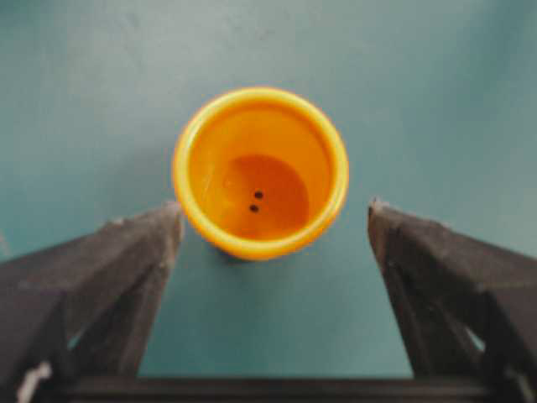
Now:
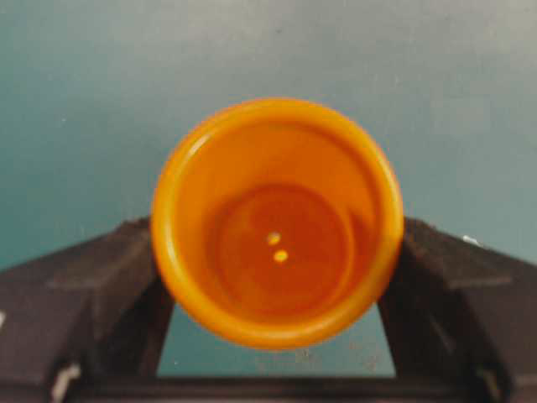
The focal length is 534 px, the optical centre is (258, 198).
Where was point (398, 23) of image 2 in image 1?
out of view
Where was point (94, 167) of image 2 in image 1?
out of view
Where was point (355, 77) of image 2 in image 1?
out of view
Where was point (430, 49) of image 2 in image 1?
out of view
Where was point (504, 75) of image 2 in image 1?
out of view
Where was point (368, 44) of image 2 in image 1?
out of view
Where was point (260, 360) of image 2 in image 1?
out of view
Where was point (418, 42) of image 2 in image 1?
out of view
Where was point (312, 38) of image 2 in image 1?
out of view
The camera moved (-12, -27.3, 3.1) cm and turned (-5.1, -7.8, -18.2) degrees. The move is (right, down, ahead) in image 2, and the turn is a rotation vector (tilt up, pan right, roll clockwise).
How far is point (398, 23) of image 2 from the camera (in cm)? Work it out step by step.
In image 1: out of view, so can't triangulate
Estimated depth ≈ 27.4 cm
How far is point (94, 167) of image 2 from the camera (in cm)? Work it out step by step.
In image 1: out of view, so can't triangulate
Estimated depth ≈ 26.6 cm
